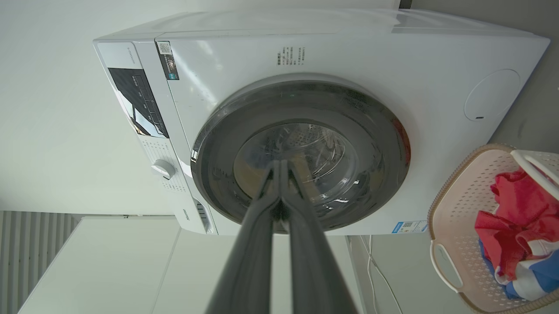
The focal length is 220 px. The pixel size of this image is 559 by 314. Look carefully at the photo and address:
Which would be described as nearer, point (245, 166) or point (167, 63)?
point (167, 63)

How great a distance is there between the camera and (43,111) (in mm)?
1021

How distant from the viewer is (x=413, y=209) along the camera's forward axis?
645 millimetres

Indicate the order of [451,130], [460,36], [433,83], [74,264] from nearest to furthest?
[460,36]
[433,83]
[451,130]
[74,264]

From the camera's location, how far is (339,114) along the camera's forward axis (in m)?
0.387

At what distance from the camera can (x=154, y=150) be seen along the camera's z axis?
20.42 inches

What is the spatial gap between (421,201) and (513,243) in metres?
0.263

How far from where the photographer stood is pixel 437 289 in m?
0.703

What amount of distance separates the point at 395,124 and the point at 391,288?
1005 millimetres

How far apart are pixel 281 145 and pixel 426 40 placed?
1.150 ft

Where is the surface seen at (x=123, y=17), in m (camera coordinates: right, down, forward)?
(-0.593, -0.534, 0.807)

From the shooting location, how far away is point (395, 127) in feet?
1.308

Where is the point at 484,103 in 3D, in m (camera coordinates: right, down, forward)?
(0.426, -0.107, 0.425)

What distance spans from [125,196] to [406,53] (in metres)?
1.677

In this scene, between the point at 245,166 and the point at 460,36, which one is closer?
the point at 460,36

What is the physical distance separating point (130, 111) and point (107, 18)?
2.216ft

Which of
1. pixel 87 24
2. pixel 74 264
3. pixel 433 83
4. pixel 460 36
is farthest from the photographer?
pixel 74 264

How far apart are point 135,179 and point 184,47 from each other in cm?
124.8

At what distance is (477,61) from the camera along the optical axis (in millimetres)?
374

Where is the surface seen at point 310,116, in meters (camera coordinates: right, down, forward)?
(0.061, -0.073, 0.399)

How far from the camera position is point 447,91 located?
408mm

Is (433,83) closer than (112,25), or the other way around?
(433,83)

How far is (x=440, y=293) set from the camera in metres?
0.688
